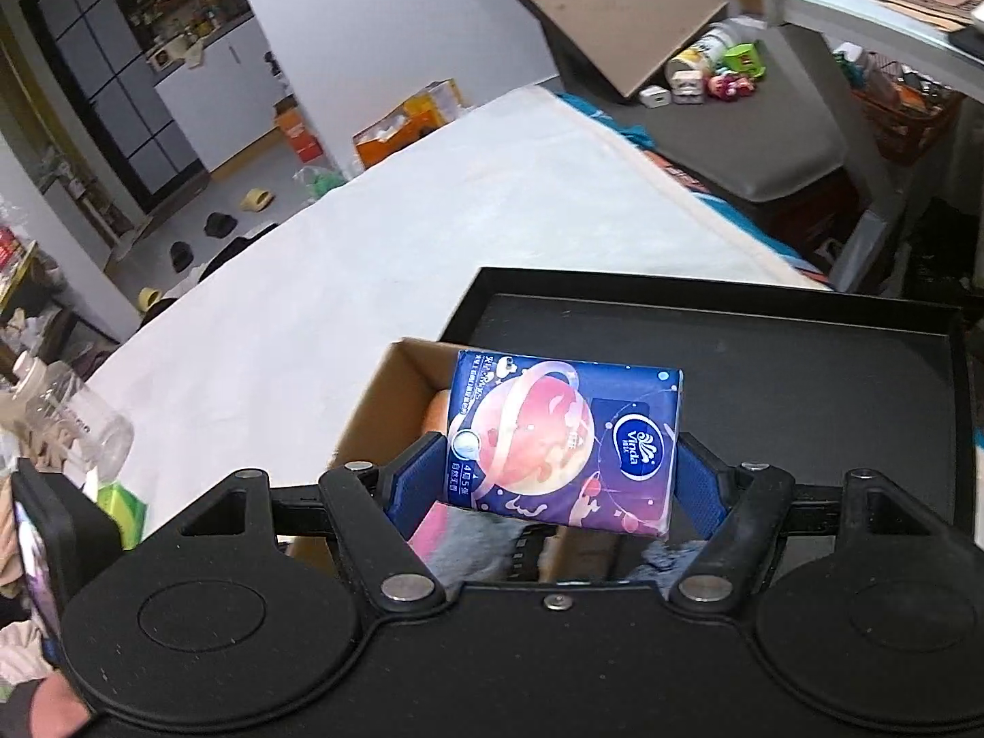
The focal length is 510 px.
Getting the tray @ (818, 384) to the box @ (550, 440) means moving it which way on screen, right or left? left
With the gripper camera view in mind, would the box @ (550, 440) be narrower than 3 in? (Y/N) Y
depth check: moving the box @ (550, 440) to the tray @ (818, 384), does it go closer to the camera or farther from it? farther
